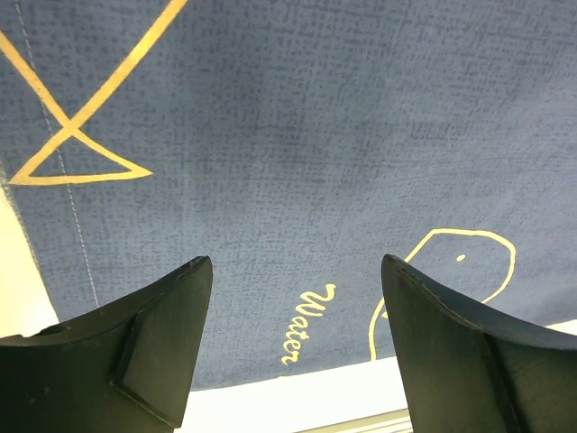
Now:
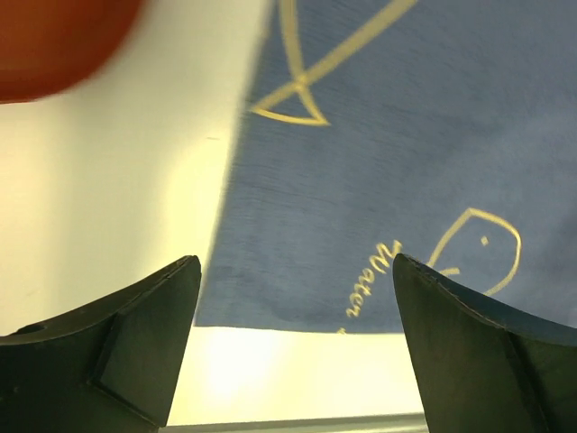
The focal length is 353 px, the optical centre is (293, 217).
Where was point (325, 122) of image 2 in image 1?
[146, 171]
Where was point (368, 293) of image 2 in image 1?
[306, 337]
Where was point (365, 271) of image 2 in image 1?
[295, 319]
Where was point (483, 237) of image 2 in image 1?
[458, 254]
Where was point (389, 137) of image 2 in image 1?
[269, 170]
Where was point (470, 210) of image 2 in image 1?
[432, 230]
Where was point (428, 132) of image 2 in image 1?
[336, 149]
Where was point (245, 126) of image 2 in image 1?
[17, 205]
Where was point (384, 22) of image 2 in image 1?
out of view
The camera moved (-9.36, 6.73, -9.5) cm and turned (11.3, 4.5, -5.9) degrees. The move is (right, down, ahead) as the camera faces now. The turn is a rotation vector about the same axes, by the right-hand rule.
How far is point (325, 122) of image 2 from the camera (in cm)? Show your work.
Match in image 1: (146, 171)
Lens distortion: small
Without the rotation = (146, 171) rotated by (-11.3, -4.5, 5.9) degrees = (116, 224)
Shift in x = 116 - 325 = -209 px
Pixels from centre = 116 - 293 = -177 px
Depth = (focal length · move right - pixels from centre · move ahead) / shift = (353 · (-9.36) - (-177) · (-9.5)) / (-209) = (-3304.08 - 1681.5) / (-209) = -4985.58 / (-209) = 23.9 cm
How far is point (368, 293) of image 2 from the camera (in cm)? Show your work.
Match in image 1: (306, 337)
Lens distortion: small
Without the rotation = (306, 337) rotated by (-11.3, -4.5, 5.9) degrees = (261, 421)
Shift in y = 421 - 293 = 128 px
Pixels from centre = 421 - 217 = 204 px
Depth = (focal length · move down - pixels from centre · move ahead) / shift = (353 · 6.73 - 204 · (-9.5)) / 128 = (2375.69 - (-1938)) / 128 = 4313.69 / 128 = 33.7 cm
